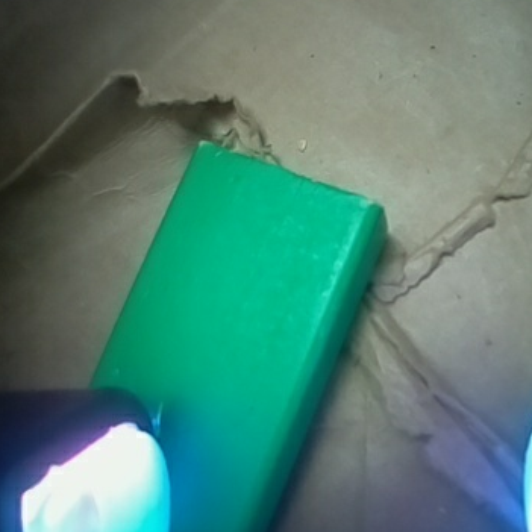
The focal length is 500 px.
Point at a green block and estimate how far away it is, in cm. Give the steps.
Position in the image: (238, 316)
Edges: (111, 339), (310, 421)
Size in pixels = √((310 - 111)² + (421 - 339)²) = 215 px
Real size ≈ 3.0 cm
Distance = focal length · real size / size in pixels = 500 · 3.0 / 215 = 7.0 cm
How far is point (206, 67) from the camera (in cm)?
8.8
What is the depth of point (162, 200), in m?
0.082
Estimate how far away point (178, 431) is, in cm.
6.4
